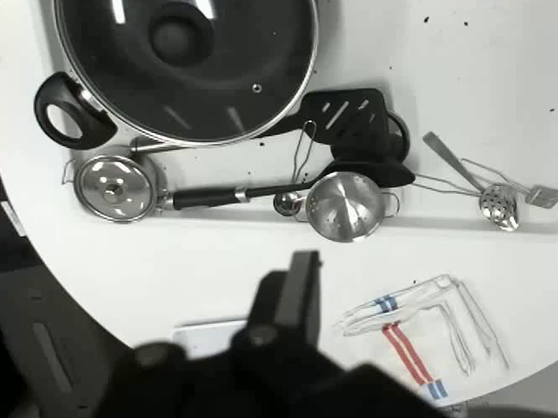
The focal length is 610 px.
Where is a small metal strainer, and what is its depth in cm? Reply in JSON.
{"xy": [345, 206], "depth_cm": 73.0}
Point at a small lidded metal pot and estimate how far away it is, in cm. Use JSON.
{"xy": [115, 189], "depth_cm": 74.8}
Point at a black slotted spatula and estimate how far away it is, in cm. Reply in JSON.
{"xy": [343, 115], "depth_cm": 69.9}
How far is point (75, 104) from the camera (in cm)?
62.5
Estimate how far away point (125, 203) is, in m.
0.757
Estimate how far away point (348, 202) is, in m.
0.727
